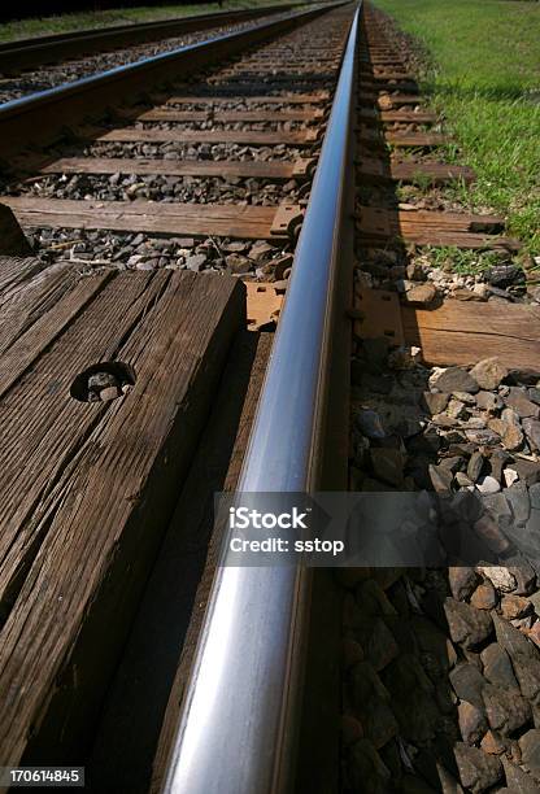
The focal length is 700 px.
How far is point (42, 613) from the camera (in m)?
0.873
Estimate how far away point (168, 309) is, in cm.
134.4
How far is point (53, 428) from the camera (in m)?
1.088
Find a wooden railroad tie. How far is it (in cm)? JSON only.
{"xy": [181, 168], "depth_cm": 268.6}
